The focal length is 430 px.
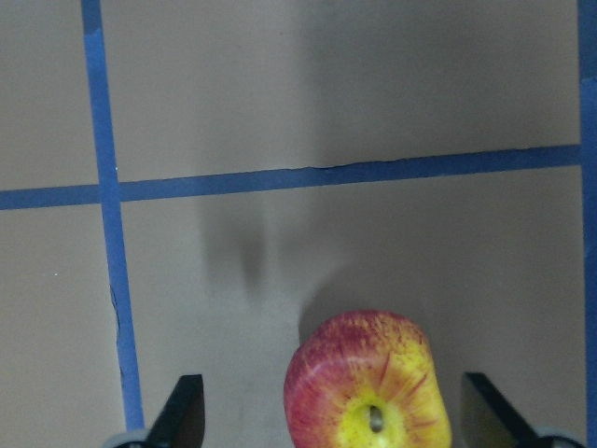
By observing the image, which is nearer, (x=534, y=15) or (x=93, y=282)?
(x=534, y=15)

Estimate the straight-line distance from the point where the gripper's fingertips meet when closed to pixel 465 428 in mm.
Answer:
47

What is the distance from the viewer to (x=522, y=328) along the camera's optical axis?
212 mm

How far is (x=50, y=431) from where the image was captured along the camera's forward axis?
0.231m

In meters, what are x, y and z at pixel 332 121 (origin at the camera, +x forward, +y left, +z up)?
(0.208, -0.014, 0.049)

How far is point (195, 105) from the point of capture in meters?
0.210

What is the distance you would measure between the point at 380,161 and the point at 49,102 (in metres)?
0.166

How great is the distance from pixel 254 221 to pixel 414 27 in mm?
119

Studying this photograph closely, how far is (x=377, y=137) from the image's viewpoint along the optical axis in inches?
8.16

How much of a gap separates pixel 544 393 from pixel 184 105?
0.749ft

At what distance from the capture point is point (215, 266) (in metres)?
0.218

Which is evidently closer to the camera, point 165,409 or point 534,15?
point 165,409

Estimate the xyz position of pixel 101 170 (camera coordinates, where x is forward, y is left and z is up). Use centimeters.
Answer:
(21.6, 10.1, 2.7)

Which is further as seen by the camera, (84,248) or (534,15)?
(84,248)

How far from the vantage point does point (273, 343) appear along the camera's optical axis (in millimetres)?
220

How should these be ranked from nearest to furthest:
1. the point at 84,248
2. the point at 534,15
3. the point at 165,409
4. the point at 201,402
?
the point at 165,409, the point at 201,402, the point at 534,15, the point at 84,248

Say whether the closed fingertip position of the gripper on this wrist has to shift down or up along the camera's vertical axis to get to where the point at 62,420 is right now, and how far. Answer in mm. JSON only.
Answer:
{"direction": "down", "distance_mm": 47}

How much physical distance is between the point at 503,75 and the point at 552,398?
0.525ft

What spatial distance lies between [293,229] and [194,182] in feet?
0.178

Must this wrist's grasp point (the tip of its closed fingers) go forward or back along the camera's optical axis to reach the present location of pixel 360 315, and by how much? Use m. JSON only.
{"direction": "forward", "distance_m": 0.032}

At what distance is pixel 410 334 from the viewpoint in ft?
0.577

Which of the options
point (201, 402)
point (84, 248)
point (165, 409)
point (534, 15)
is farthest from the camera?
point (84, 248)

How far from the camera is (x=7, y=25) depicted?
0.695 feet

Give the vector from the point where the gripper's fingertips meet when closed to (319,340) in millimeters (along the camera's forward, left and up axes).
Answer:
(17, 5, 10)

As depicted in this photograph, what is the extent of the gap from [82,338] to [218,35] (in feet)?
0.553

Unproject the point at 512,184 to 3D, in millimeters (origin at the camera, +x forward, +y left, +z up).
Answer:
(206, -100, 19)

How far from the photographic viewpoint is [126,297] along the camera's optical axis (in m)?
0.222
